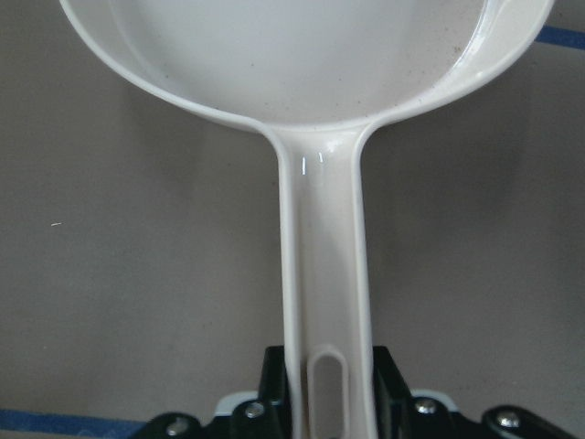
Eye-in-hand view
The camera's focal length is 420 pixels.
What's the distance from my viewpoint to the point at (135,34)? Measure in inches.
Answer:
8.0 in
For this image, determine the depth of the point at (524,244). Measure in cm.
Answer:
22.9 cm
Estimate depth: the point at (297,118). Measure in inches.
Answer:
8.4 in
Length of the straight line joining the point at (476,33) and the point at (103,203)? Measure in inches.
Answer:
8.2 in
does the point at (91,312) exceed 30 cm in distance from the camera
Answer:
no
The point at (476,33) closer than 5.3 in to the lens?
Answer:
no
